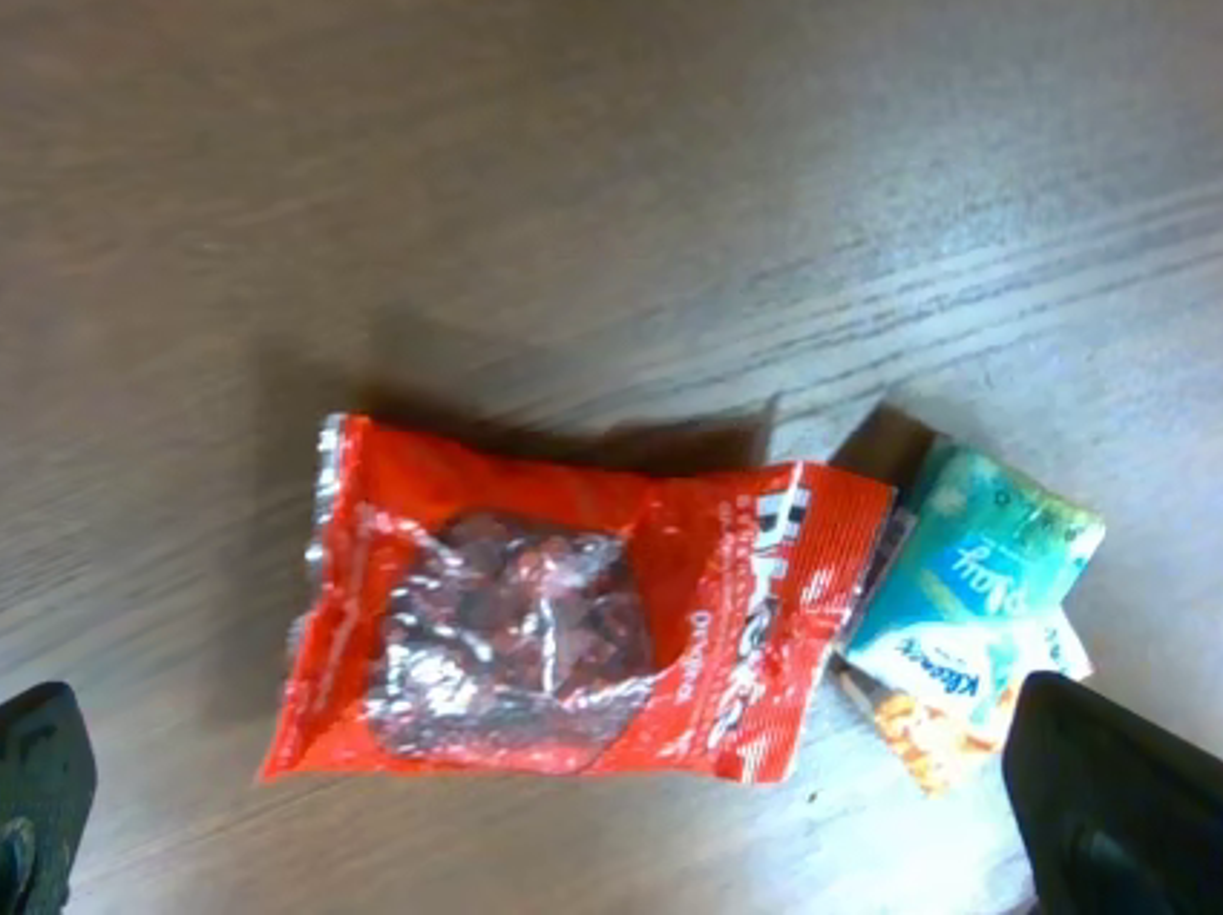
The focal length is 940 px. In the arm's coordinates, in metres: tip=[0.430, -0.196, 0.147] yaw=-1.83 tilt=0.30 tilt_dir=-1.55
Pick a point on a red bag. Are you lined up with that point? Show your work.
Red bag: at (574, 617)
Going straight down, the gripper lands at: (378, 316)
Error right in the picture ≈ 0.043 m
Error up in the picture ≈ -0.077 m
Picture right, in the arm's axes = (cos(yaw), sin(yaw)) = (cos(-1.83), sin(-1.83)) = (-0.256, -0.967)
Picture up, in the arm's axes = (-sin(yaw), cos(yaw)) = (0.967, -0.256)
Move = error right · picture right + error up · picture up = 0.043 · (-0.256, -0.967) + (-0.077) · (0.967, -0.256) = (-0.085, -0.022) m
Target = tip + move = (0.430, -0.196) + (-0.085, -0.022) = (0.345, -0.218) m
Length of the move = √((-0.085)² + (-0.022)²) = 0.088 m
Lined up (within 0.02 m)? 0.088 ≥ 0.02, so no
